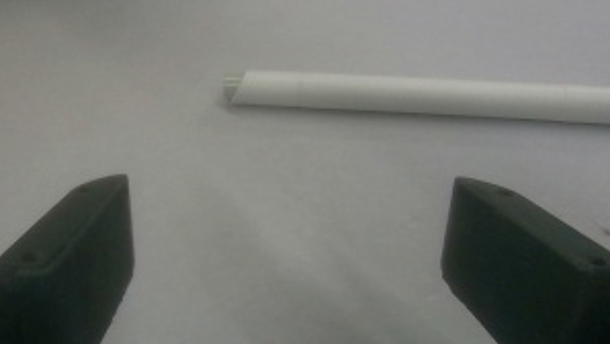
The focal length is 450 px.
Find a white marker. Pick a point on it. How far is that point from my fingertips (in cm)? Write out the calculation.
Where the fingertips would meet: pixel (284, 195), depth ~ 11.2 cm
White marker: pixel (439, 93), depth ~ 15.5 cm
Ahead = object depth - fingertip depth = 15.5 - 11.2 = 4.3 cm
Right of the fingertips ~ 5.8 cm
Down from the fingertips ~ -3.3 cm
Total distance = sqrt(ahead**2 + right**2 + down**2) = sqrt(4.3**2 + 5.8**2 + (-3.3)**2) = 7.9 cm
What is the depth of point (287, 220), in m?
0.14
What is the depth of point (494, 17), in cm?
18.9
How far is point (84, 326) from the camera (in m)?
0.07
